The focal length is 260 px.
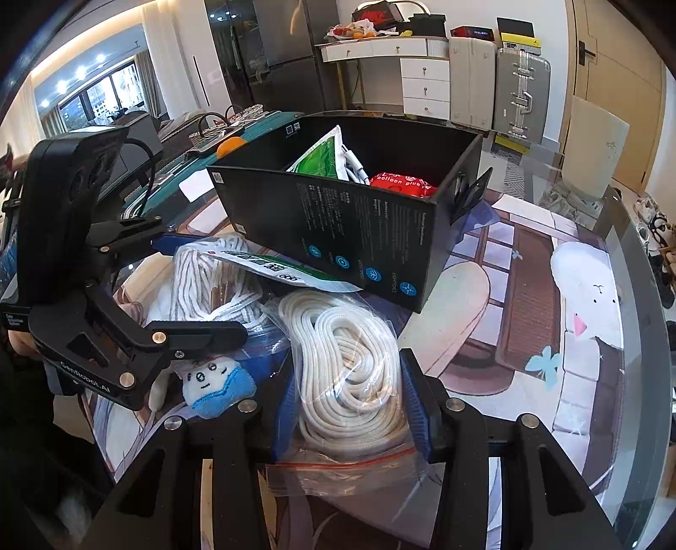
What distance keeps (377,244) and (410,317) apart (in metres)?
0.049

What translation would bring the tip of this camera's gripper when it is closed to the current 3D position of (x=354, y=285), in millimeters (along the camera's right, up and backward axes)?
(2, 41, -35)

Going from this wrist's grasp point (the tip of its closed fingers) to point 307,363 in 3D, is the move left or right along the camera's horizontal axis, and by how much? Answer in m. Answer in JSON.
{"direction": "left", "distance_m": 0.020}

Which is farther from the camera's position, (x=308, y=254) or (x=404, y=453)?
(x=308, y=254)

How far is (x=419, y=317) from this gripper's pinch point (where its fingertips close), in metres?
0.048

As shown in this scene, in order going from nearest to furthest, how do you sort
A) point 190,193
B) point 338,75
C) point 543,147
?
1. point 190,193
2. point 543,147
3. point 338,75

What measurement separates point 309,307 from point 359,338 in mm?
31

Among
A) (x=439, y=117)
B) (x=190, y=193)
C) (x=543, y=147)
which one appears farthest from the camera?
(x=439, y=117)

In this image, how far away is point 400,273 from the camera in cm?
13.0

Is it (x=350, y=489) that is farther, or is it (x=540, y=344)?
(x=540, y=344)

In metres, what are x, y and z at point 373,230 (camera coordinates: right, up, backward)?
(0.011, 0.029, -0.119)

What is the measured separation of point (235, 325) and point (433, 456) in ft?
0.359

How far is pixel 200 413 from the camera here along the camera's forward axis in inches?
4.30

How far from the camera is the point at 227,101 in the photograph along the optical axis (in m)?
2.150

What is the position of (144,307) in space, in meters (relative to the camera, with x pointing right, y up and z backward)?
(-0.187, -0.013, -0.180)

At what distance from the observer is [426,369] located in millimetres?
126

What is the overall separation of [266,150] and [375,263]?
158 mm

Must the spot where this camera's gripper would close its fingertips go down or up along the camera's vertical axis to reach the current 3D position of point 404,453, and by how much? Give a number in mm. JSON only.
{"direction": "down", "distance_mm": 35}

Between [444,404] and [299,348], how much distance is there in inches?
2.69

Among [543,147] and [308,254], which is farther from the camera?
[543,147]

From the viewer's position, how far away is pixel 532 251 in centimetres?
16.8

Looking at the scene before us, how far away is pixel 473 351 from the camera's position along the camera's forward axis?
128mm

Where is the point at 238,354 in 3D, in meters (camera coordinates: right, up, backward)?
(-0.061, -0.033, -0.128)

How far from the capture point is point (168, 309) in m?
0.144

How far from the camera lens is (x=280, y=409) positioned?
7.8 cm

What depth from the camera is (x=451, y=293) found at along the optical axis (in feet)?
0.502

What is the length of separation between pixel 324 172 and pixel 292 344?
12.4 cm
